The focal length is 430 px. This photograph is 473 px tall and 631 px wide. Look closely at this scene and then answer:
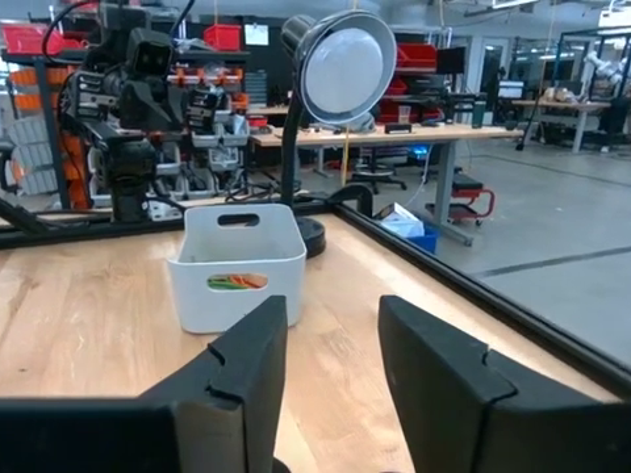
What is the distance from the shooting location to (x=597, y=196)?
424.8 cm

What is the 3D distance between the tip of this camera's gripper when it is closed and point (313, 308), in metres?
0.38

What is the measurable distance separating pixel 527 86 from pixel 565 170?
1.21m

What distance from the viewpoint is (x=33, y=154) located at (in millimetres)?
2500

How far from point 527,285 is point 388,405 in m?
2.37

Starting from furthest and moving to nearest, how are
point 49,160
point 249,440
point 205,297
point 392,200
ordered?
point 392,200
point 49,160
point 205,297
point 249,440

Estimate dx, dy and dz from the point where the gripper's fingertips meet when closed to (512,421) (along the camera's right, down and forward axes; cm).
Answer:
(2.1, 0.4, -5.5)

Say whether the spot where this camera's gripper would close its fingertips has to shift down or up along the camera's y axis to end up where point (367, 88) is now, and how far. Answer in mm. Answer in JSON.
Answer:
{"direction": "up", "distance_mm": 191}

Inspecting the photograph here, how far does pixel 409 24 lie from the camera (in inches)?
205.97

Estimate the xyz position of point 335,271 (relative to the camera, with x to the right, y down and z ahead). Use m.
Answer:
(0.026, 0.047, 0.574)

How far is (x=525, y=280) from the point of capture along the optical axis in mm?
2497

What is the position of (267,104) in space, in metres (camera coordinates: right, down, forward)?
(-0.553, -1.497, 4.808)

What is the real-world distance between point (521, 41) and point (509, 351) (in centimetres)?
608.4

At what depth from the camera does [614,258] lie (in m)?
2.83

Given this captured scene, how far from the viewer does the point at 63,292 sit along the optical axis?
1.632 ft

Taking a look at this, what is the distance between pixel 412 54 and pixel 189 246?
4571mm

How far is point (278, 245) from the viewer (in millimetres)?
587

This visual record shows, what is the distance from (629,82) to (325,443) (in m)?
6.62

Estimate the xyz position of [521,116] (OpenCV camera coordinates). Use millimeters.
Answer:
(2734, -1606, 5837)

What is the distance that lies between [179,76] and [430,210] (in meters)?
2.21

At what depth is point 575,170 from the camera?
5.22m

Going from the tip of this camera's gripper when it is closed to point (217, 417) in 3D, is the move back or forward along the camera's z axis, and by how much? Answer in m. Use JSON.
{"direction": "back", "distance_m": 0.064}

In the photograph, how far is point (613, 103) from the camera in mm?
5399

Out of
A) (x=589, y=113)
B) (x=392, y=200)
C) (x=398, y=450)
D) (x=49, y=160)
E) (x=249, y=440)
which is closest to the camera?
(x=249, y=440)

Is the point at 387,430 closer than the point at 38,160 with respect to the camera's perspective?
Yes

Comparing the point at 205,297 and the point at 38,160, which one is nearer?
the point at 205,297

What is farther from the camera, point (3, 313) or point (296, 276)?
point (3, 313)
